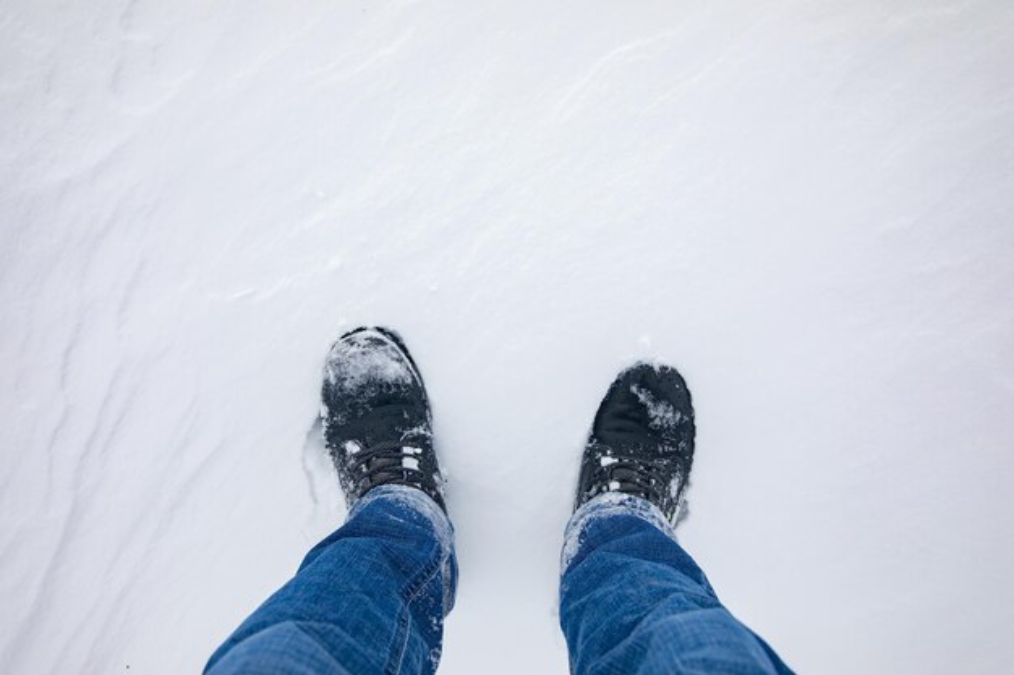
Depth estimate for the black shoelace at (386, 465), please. 601 mm
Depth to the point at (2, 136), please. 575 mm
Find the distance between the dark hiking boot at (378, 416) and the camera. 618 mm
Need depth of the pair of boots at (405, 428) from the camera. 608 mm
